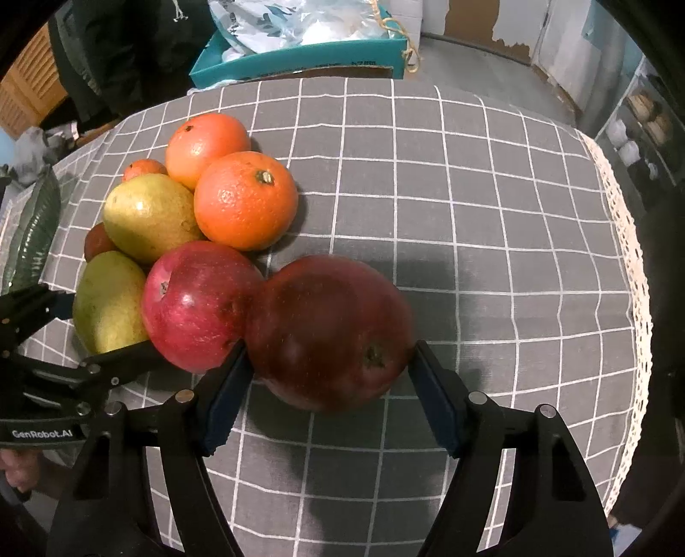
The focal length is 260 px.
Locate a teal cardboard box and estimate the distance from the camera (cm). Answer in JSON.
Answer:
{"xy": [300, 60], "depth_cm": 29.5}

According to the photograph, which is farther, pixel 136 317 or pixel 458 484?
pixel 136 317

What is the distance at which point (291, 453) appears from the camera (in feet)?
0.404

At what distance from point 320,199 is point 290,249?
0.041 m

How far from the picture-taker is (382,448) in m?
0.123

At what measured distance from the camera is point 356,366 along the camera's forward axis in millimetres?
81

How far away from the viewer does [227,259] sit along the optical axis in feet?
0.384

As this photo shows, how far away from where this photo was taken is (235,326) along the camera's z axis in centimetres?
10.8

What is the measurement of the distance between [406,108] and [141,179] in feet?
0.668

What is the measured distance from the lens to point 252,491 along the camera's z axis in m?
0.110

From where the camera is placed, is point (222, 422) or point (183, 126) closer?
point (222, 422)

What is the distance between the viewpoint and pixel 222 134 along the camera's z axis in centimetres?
14.6

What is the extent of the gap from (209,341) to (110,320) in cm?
6.7

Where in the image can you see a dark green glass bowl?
(34, 227)

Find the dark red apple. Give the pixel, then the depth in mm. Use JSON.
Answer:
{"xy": [330, 332], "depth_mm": 81}

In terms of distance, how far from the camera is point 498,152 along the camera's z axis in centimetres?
16.5

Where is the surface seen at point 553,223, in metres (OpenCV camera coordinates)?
(0.171, -0.041, 0.146)

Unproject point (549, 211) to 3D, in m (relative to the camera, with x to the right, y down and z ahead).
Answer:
(0.171, -0.052, 0.150)

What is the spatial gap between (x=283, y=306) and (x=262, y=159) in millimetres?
93

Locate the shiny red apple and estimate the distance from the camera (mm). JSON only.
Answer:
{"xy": [197, 304], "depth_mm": 102}

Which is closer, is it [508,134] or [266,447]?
[266,447]
